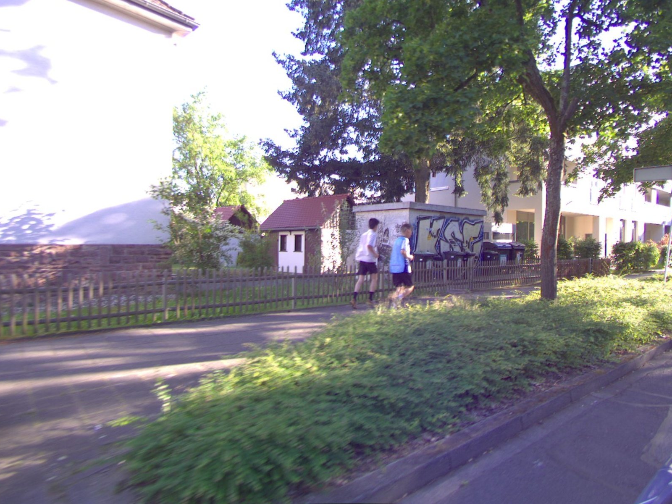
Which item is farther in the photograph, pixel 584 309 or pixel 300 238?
pixel 300 238

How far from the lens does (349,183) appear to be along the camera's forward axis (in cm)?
2505

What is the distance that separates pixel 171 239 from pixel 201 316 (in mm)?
3342

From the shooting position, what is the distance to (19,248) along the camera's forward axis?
28.7 feet

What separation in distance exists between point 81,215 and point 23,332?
13.1ft

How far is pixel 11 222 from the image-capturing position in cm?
869

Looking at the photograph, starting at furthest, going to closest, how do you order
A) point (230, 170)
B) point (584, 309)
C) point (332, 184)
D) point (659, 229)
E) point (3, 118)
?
point (659, 229) > point (230, 170) > point (332, 184) > point (3, 118) > point (584, 309)

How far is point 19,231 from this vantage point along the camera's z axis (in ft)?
28.8

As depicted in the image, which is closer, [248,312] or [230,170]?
[248,312]

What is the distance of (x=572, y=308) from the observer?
6.54 m

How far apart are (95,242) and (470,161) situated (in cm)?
2038

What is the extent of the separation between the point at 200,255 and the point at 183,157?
3021 centimetres

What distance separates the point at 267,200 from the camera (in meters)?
52.2

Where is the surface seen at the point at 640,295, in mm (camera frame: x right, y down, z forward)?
(6049, 823, 8055)

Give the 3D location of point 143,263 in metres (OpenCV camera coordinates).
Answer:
(-4.74, 0.26, 10.50)

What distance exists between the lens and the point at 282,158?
19.8 metres

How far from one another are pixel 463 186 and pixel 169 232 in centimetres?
1685

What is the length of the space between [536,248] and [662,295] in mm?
14222

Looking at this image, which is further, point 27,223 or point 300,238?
point 300,238

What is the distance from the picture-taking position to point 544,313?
6.15m

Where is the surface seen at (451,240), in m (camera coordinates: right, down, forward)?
(4.58, -0.42, 16.31)

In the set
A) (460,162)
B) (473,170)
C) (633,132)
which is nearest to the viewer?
(633,132)

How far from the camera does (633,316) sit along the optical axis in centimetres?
656
